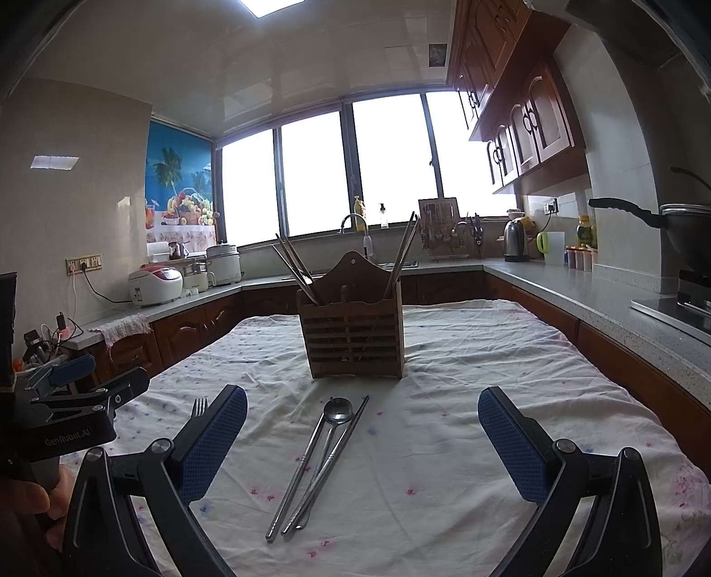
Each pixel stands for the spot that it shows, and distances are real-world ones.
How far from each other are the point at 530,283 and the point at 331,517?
76.6 cm

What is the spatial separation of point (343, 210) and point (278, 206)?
0.580 m

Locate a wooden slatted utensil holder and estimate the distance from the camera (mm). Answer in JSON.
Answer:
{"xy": [353, 333], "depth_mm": 402}

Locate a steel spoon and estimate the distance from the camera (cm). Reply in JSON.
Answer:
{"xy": [330, 435], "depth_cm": 27.4}

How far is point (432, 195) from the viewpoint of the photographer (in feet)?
6.828

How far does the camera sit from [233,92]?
1588 mm

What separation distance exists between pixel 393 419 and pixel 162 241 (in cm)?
209.3

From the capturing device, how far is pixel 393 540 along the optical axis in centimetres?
13.2

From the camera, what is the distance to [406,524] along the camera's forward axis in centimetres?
14.5

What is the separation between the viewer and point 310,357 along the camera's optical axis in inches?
16.80

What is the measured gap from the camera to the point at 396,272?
0.403 metres

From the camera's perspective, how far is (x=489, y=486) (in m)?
0.162

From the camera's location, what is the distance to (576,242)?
3.860 ft

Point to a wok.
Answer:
(685, 225)

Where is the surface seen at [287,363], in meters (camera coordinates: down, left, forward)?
(0.138, 0.127, 0.491)

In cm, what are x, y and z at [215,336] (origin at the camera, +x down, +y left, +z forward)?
(25.9, 78.4, 140.3)

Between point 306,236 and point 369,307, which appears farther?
point 306,236

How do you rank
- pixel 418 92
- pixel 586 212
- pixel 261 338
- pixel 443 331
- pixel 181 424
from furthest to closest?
pixel 418 92, pixel 586 212, pixel 261 338, pixel 443 331, pixel 181 424

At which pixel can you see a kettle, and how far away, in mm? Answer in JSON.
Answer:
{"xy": [516, 240], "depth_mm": 1357}

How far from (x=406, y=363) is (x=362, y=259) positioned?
18.2 centimetres
